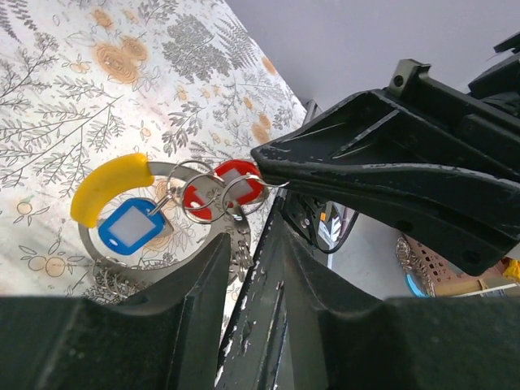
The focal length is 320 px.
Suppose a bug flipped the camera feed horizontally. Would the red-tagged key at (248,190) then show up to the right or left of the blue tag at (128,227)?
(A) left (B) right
(A) left
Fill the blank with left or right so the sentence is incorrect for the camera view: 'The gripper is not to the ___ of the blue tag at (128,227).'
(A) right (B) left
(A) right
